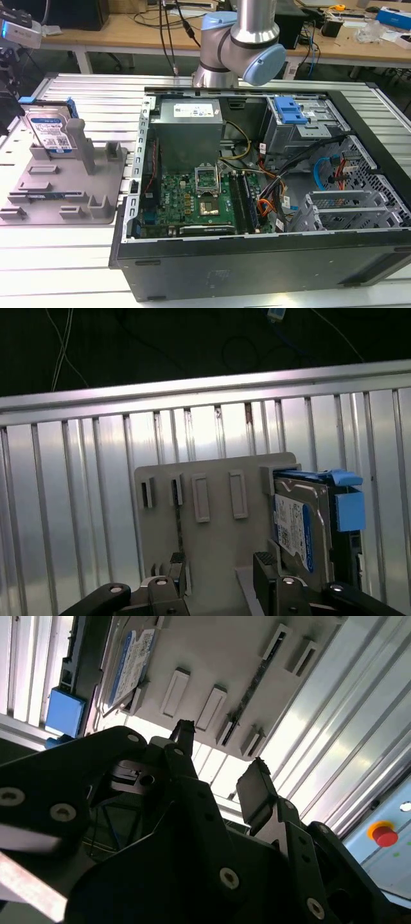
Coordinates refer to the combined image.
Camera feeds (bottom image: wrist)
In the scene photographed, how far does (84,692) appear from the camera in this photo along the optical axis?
0.16m

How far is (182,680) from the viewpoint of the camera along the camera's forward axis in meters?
0.29

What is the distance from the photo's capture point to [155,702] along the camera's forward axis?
0.31 metres

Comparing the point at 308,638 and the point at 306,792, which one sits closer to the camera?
the point at 308,638

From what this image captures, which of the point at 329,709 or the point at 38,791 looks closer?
the point at 38,791

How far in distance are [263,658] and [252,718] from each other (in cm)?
7.5

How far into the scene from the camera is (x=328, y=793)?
0.38 meters

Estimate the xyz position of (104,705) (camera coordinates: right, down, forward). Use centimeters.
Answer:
(-7.3, -4.6, 18.6)

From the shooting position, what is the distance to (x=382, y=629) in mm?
274

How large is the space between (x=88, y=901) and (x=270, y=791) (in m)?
0.10

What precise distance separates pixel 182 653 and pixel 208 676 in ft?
0.12

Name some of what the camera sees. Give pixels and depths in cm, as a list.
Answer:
- plate (211, 655): 28.0 cm
- disk (132, 664): 21.4 cm
- red button (383, 834): 35.0 cm

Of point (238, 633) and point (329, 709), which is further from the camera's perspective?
point (329, 709)

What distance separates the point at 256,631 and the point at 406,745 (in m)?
0.25

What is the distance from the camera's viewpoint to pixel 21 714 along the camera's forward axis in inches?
12.80

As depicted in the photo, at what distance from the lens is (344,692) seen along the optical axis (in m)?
0.31

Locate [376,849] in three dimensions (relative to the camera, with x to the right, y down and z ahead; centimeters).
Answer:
(26.3, 12.3, 38.5)

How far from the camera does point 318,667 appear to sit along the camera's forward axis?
29.3cm
